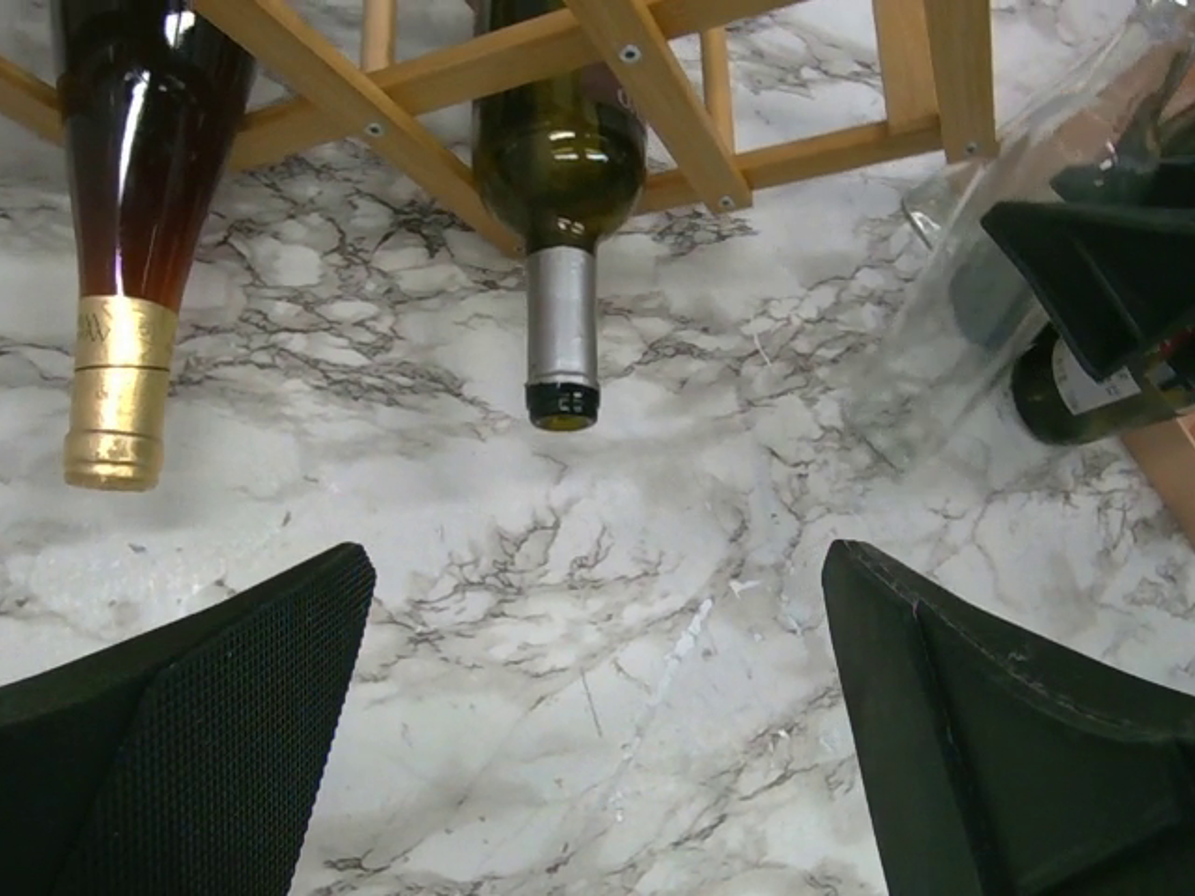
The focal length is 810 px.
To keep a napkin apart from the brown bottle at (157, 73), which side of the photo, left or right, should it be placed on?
right
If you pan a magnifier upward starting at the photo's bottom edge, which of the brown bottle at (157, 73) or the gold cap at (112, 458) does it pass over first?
the gold cap
